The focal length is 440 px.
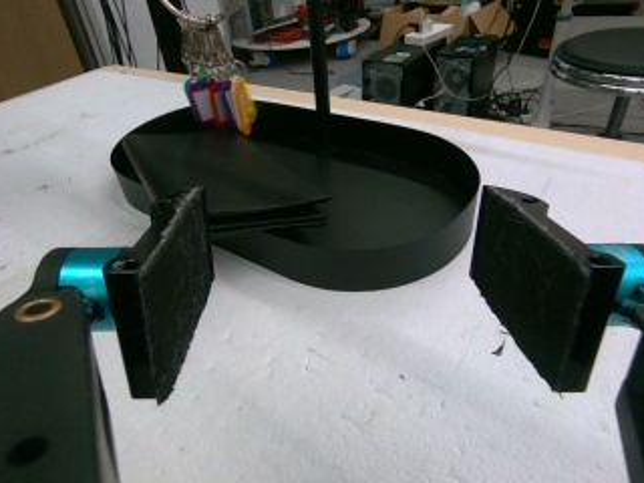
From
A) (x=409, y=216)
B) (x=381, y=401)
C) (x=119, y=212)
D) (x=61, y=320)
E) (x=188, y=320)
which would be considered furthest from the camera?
(x=119, y=212)

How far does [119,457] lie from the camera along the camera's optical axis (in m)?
0.177

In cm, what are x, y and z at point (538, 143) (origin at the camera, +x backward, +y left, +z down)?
(-36.2, -17.7, -8.0)

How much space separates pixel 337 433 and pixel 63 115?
20.84 inches

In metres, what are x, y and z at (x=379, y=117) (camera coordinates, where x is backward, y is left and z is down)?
(-0.461, -0.060, -0.130)

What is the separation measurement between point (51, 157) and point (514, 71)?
2403 mm

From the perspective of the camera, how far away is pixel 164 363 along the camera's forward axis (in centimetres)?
8.4

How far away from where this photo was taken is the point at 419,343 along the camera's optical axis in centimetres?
21.2

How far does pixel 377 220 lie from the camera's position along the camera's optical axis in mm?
294

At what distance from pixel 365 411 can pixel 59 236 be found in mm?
255

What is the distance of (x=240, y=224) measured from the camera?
23.7cm

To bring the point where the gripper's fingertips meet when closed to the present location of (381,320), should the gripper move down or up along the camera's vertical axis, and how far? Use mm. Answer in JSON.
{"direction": "down", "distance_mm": 34}

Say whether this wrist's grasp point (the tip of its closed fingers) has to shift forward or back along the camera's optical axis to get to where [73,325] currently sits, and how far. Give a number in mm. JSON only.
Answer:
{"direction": "back", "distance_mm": 46}

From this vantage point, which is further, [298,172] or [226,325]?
[298,172]

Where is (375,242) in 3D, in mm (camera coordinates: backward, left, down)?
(-275, -33, 1)

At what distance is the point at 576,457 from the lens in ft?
0.542

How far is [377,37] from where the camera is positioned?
3067 millimetres

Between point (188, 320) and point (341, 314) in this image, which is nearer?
point (188, 320)

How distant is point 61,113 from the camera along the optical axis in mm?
531

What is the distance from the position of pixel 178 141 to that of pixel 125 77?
38.0 centimetres

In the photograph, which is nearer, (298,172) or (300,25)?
(298,172)

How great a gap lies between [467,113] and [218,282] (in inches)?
63.98

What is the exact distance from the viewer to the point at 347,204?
1.024 ft

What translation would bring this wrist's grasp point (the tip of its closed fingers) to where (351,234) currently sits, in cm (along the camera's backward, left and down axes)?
(-17.2, -1.4, -1.1)

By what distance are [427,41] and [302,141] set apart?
1505 millimetres

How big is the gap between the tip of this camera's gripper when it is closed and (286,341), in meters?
0.117

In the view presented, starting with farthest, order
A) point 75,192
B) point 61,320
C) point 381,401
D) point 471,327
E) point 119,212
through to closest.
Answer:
point 75,192, point 119,212, point 471,327, point 381,401, point 61,320
